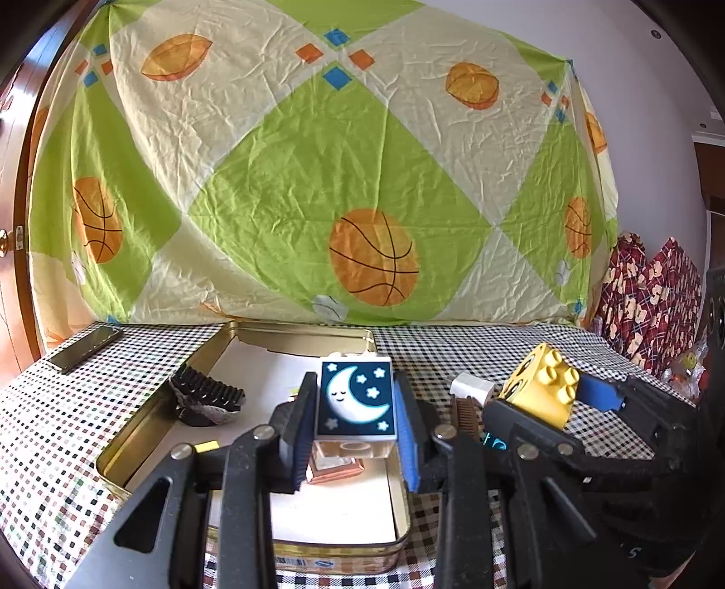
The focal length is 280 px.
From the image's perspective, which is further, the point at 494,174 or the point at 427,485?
the point at 494,174

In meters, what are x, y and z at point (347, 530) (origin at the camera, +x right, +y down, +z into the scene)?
(-0.004, 0.141, 0.135)

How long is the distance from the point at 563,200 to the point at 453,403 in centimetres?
56.8

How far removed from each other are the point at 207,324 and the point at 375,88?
500 mm

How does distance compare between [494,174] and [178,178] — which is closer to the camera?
[178,178]

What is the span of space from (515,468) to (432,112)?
51.2cm

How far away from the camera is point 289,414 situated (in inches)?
3.50

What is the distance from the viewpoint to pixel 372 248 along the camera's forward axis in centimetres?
43.3

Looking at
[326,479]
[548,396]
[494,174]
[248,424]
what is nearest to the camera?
[548,396]

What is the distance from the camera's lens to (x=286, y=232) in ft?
1.31

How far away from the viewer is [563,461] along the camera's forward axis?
6.7cm

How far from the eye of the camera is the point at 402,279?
0.46m

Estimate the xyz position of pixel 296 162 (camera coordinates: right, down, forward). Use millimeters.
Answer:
(-86, -218, 365)

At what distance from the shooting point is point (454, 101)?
379 millimetres

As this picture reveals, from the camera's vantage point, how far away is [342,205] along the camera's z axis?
0.40 metres

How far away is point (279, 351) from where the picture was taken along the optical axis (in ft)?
1.21

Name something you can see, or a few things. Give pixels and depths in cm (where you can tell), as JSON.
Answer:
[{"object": "black ridged paper cup", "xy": [206, 399], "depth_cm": 20.3}, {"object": "moon block", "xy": [356, 399], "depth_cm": 10.5}, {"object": "open gold tin", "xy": [136, 440], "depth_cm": 14.4}, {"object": "phone", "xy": [86, 349]}]

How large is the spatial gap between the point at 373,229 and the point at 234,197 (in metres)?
0.22
